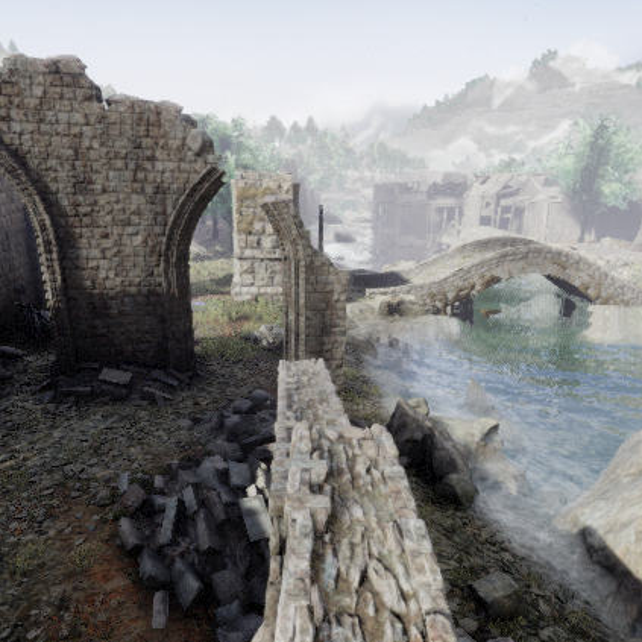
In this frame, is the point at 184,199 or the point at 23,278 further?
the point at 23,278

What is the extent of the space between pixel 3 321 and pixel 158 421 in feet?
36.5

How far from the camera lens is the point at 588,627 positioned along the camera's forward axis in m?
7.00

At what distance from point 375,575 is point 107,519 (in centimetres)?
647

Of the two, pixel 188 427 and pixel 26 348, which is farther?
pixel 26 348

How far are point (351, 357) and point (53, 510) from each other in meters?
12.3

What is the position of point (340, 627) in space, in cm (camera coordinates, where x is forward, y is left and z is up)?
(230, -10, -146)

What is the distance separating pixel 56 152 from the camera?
11798 mm

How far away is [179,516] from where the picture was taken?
24.4 feet

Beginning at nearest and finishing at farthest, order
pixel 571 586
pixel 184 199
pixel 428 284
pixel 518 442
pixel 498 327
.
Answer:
pixel 571 586, pixel 184 199, pixel 518 442, pixel 428 284, pixel 498 327

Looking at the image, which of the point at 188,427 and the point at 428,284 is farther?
the point at 428,284

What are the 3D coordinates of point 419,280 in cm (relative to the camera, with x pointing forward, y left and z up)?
(2954, -620, 251)

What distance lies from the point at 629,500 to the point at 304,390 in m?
6.68

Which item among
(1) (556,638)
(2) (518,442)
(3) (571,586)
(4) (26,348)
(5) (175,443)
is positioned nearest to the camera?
(1) (556,638)

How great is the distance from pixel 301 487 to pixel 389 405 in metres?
12.0

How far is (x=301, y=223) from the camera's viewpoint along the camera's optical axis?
1304 cm

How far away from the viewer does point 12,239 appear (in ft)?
64.9

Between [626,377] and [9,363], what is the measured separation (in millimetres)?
24153

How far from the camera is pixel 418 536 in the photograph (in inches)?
112

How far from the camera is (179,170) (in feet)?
40.2

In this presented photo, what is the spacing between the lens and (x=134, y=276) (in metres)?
12.9

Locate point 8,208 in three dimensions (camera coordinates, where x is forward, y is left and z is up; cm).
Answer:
(1949, 1163, 421)

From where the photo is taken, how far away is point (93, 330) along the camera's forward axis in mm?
13134
